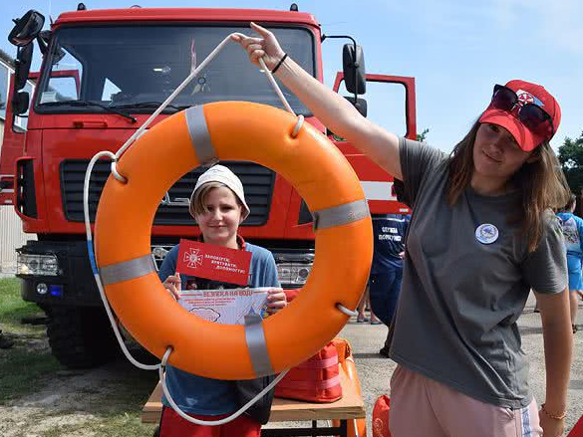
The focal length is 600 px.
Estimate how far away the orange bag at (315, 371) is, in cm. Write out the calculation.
Endpoints: (274, 388), (341, 388)
Actual span ~ 29.9 cm
Apparent span = 341 - 274 = 67 px
Depth = focal length * actual span / apparent span = 600 * 29.9 / 67 = 267.8 cm
